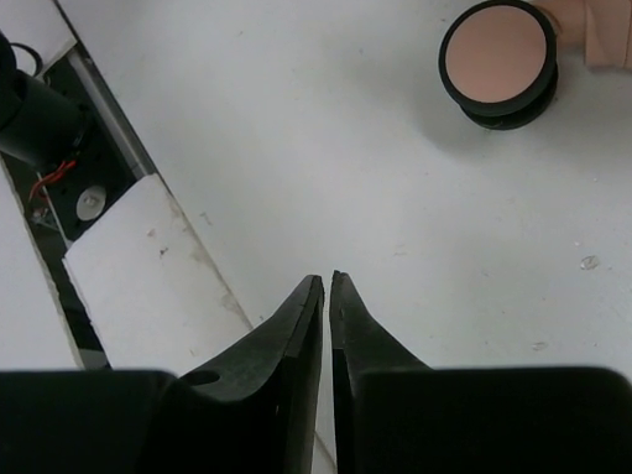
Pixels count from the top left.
1. I'd like the distance from the camera to point (453, 121).
27.5 cm
2. How far would I have to move to get from point (220, 81) to point (0, 279) in a straight line?
24.7 cm
3. what depth is point (58, 212) at
39.8 cm
